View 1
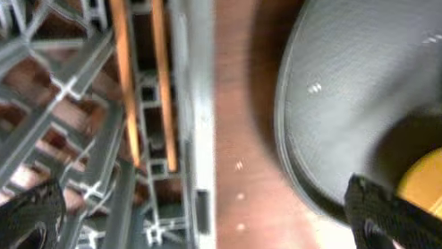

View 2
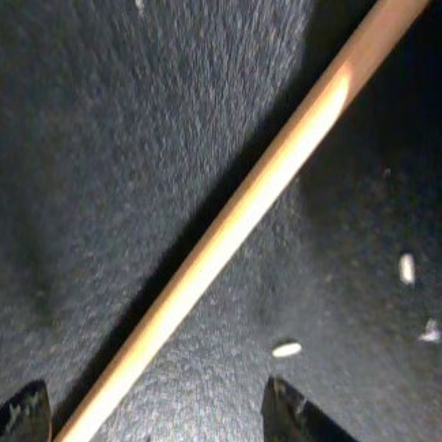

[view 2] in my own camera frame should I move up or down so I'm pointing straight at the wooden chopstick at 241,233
The gripper should go up.
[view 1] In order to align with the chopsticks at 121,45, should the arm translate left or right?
Left!
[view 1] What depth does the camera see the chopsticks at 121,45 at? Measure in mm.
The chopsticks at 121,45 sits about 182 millimetres away.
